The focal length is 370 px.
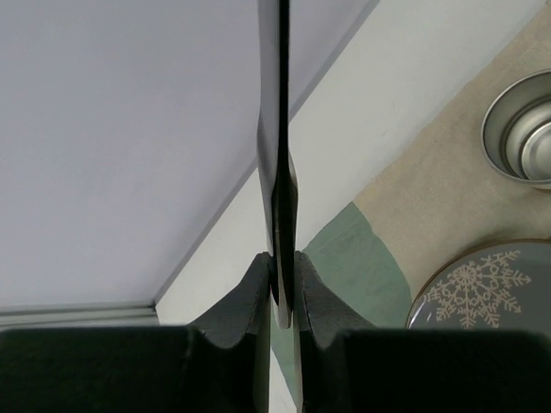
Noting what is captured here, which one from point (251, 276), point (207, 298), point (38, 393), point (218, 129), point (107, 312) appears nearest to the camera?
point (38, 393)

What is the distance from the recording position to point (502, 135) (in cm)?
28.5

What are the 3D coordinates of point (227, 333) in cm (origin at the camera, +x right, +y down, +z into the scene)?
(-0.9, 2.4, 7.0)

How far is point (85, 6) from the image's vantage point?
37.6cm

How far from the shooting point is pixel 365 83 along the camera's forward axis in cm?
45.5

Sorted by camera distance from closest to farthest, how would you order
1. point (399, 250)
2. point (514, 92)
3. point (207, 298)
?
point (514, 92) → point (399, 250) → point (207, 298)

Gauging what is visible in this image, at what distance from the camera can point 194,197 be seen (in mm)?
638

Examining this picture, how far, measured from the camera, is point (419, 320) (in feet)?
1.136

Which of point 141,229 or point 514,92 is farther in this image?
point 141,229

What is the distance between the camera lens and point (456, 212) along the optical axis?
1.123ft

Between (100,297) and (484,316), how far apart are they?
69.3 centimetres

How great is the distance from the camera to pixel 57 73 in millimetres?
412

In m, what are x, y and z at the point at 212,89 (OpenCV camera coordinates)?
(-0.084, -0.155, 0.498)

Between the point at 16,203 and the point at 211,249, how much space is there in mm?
292

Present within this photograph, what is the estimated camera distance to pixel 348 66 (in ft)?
1.573

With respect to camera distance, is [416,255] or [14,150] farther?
[14,150]

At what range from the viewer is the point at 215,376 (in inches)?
1.71

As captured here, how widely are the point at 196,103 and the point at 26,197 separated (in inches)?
10.44

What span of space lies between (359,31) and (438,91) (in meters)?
0.153

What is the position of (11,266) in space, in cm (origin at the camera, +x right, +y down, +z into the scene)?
(-42.1, 9.7, 59.7)

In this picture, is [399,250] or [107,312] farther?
[107,312]

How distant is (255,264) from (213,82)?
1.366 feet

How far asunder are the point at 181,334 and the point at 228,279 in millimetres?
588
